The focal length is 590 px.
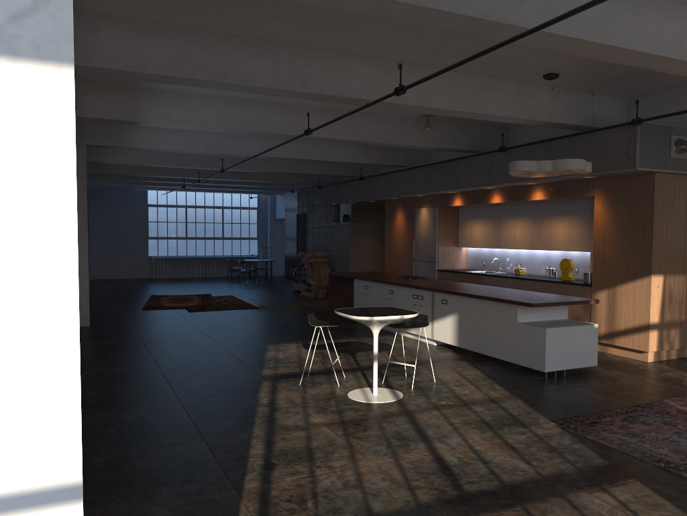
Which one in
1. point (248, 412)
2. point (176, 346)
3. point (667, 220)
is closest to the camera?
point (248, 412)

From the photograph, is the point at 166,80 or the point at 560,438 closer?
the point at 560,438

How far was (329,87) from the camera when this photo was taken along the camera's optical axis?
281 inches

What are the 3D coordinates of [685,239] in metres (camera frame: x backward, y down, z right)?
(-8.69, -0.46, 4.64)

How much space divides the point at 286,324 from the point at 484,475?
7931 millimetres

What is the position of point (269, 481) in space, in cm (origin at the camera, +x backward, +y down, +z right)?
(-431, 153, -72)

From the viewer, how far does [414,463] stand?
15.3 feet

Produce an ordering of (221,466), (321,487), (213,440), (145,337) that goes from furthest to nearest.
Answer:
(145,337)
(213,440)
(221,466)
(321,487)

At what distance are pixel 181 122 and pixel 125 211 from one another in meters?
16.0

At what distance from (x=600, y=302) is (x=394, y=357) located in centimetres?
335

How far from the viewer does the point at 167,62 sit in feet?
20.7

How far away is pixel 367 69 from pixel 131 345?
575 centimetres

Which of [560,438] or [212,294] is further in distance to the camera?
[212,294]

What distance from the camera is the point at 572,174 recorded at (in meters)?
8.22

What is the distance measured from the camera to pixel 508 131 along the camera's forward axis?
1196cm

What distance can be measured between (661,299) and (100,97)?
8.65m

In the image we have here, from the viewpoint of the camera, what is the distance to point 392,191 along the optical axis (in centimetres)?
1421

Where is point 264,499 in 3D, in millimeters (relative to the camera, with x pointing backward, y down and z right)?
(-4016, 1543, -702)

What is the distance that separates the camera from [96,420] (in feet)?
18.6

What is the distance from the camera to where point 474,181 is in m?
11.3

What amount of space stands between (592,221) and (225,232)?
728 inches

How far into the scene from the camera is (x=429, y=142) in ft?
36.7
